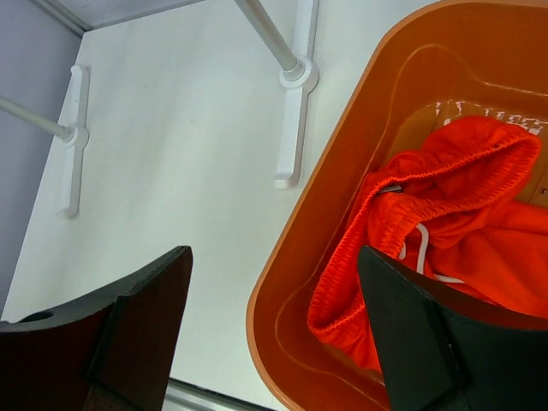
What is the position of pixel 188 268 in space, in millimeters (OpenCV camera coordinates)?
(-39, 26, 148)

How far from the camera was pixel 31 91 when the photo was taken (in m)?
0.761

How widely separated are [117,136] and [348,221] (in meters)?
0.532

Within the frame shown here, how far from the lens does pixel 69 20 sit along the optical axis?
81.4 cm

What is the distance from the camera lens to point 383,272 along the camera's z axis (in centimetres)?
11.8

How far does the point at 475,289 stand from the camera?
1.055 feet

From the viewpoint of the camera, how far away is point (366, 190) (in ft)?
1.151

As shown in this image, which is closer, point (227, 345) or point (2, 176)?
point (227, 345)

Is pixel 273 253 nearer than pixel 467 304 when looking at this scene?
No

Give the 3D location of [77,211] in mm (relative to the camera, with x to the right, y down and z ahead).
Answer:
(-409, 6, 681)

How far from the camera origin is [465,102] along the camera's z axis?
0.404m

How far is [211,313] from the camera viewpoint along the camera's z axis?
0.503 meters

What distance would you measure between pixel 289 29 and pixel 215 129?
0.706ft

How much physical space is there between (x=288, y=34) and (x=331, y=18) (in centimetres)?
7.7

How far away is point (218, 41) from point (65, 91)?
0.461 m

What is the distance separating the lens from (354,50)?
516mm

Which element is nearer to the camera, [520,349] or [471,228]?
[520,349]

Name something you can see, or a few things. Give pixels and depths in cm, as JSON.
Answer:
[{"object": "basket", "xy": [342, 171], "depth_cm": 34.7}, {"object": "shorts", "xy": [479, 197], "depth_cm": 31.1}]
